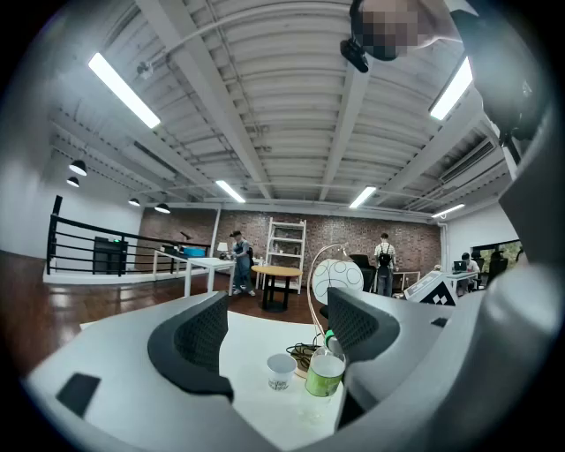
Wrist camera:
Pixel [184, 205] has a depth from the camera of 5.01 meters.
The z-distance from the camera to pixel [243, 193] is 4.57 meters.
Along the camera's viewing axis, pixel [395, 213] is 3.82 meters out.
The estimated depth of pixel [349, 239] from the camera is 3.99 meters.
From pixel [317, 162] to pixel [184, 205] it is 5.50 meters.
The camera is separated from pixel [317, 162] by 2.68 meters.
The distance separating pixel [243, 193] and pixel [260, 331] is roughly 4.53 meters.
